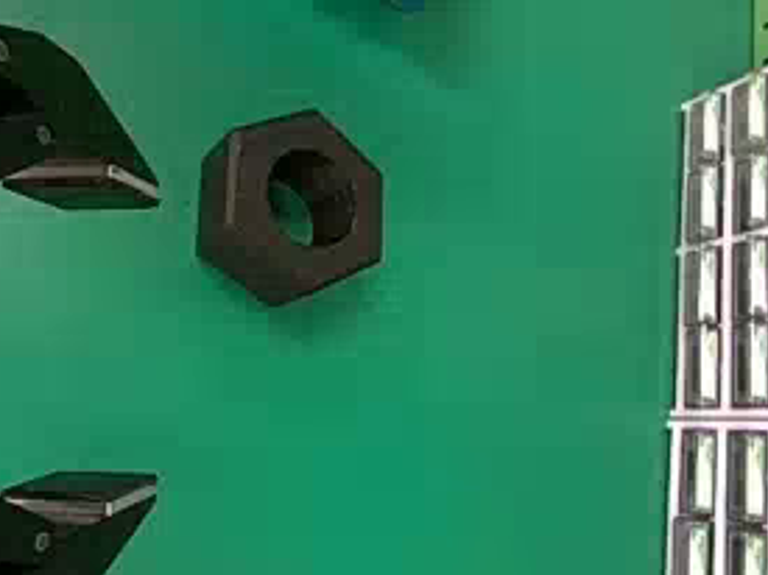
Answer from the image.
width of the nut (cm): 9.0
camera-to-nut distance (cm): 29.7
